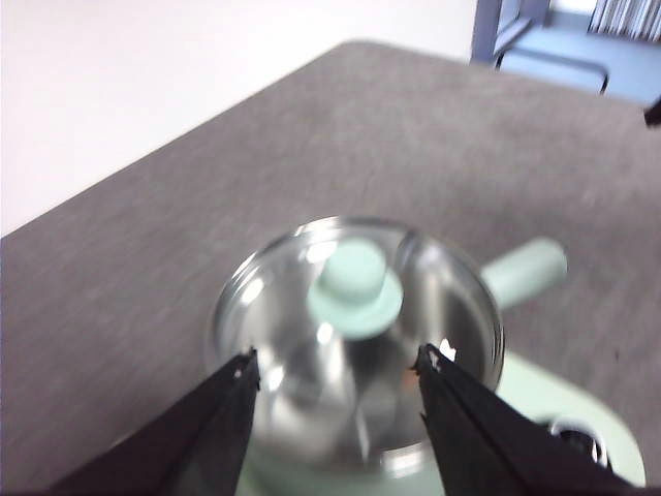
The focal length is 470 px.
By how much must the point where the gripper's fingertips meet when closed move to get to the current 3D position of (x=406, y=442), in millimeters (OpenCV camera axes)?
(34, 71, 120)

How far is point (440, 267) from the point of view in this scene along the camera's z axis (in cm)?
29.3

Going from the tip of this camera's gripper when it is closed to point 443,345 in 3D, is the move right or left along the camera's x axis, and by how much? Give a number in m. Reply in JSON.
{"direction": "right", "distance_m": 0.061}

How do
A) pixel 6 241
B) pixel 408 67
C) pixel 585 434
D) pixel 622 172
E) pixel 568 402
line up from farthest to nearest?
pixel 408 67 → pixel 622 172 → pixel 6 241 → pixel 568 402 → pixel 585 434

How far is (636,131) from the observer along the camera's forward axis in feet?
2.159

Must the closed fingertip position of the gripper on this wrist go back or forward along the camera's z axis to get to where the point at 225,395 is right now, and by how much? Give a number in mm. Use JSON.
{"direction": "back", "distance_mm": 28}

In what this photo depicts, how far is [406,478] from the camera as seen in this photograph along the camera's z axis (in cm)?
21.7

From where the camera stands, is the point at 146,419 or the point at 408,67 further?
the point at 408,67

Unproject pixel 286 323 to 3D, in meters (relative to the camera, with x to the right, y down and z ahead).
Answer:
(-0.033, 0.048, 0.297)

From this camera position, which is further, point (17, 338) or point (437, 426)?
point (17, 338)

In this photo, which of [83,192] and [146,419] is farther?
[83,192]

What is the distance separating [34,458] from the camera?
357mm

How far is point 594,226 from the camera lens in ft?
1.719

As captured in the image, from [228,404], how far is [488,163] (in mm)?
584

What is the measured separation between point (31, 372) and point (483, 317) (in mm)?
386

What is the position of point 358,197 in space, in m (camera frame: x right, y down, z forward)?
(0.025, -0.063, 0.579)

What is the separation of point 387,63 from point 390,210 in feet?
1.377

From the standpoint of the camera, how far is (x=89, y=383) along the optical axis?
1.321 feet

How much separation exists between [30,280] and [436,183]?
47.2 centimetres

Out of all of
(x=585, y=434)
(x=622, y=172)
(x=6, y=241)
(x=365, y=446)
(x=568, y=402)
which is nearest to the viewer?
(x=365, y=446)

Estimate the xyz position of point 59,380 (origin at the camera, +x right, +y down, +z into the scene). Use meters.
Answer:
(-0.240, 0.114, 0.405)

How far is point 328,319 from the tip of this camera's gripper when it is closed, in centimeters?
12.0

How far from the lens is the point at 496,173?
23.74 inches

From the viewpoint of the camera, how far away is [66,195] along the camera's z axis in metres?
0.596

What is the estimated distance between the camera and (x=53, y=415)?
38.2 cm

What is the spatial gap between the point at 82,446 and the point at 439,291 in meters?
0.297

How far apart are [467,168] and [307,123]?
0.254 m
